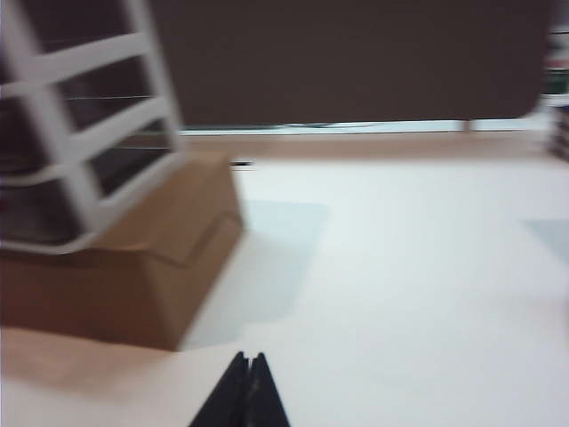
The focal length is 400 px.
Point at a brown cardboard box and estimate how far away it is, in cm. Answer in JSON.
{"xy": [135, 288], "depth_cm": 27.3}
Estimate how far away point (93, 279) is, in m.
0.277
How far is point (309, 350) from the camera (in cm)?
28.8
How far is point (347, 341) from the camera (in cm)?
29.1
